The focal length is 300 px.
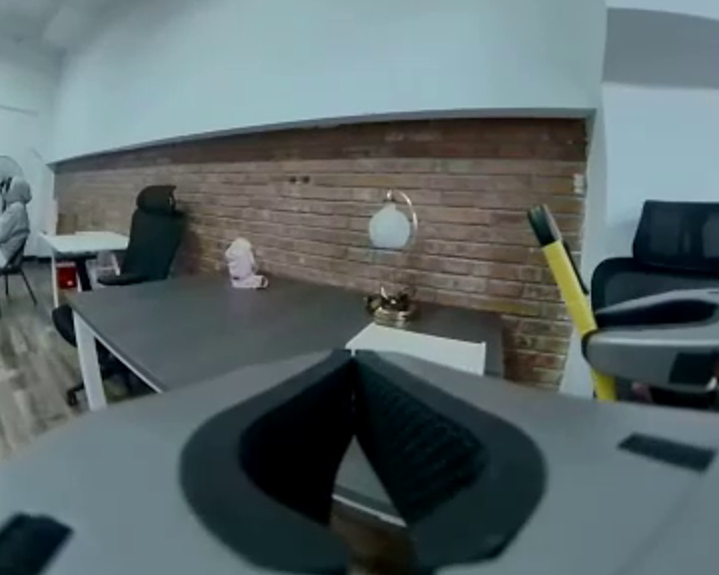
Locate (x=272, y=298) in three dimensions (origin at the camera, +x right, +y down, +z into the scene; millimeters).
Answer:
(-305, 45, 1062)

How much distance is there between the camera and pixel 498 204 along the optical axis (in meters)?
0.94

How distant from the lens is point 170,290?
100.1 cm

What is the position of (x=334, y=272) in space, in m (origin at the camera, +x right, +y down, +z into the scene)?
(-0.103, -0.059, 1.249)

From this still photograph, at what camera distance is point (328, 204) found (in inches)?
47.29

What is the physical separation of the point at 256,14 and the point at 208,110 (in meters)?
0.54

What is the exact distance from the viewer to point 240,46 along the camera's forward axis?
1081 millimetres

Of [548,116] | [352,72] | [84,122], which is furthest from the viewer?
[84,122]

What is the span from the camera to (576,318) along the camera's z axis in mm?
178

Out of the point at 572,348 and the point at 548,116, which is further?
the point at 572,348

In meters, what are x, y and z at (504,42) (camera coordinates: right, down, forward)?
(0.470, -0.734, 0.681)

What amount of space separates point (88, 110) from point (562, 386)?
3.91 meters

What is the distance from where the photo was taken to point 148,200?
1478mm

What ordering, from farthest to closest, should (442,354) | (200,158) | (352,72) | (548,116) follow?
(200,158) > (352,72) > (548,116) > (442,354)

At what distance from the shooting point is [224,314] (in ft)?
2.85

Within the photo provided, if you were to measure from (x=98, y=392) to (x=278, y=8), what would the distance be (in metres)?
1.87

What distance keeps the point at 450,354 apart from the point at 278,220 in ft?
3.32

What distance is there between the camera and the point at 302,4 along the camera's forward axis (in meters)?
0.91

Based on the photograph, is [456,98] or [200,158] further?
[200,158]

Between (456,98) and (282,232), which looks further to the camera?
(282,232)

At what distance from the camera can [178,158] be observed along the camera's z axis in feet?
5.16

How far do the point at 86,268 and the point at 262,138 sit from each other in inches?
51.15

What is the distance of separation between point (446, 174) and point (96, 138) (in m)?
2.83
